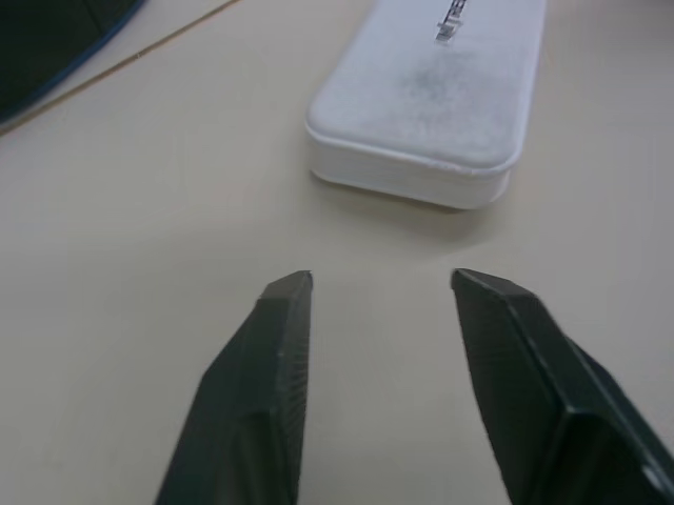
Q: Which of these is closer to the viewer: point (395, 156) or point (476, 396)?
A: Point (476, 396)
Q: depth of point (622, 406)
I need it in inches. A rough figure will do. Write numbers in words.
A: Two inches
Q: I need the actual distance from point (115, 42) to point (172, 40), not the on-screen one. I need it in inches. A rough figure will do. Write numbers in words.
A: One inch
